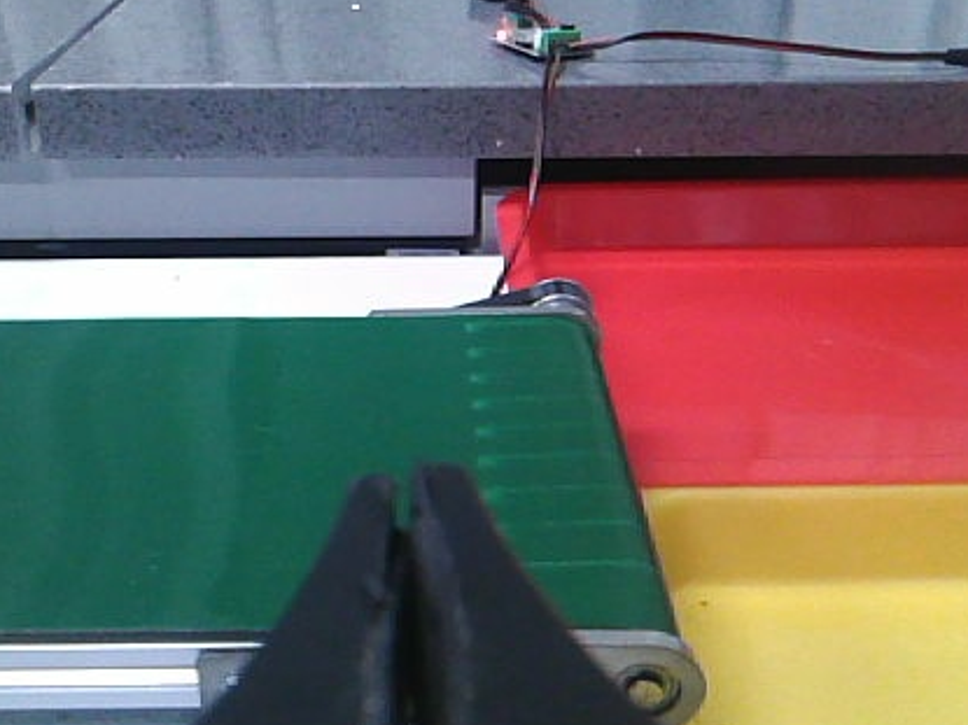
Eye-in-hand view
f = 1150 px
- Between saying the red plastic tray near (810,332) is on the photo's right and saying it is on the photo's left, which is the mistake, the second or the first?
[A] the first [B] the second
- [B] the second
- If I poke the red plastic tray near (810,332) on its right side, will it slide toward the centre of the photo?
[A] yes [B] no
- [A] yes
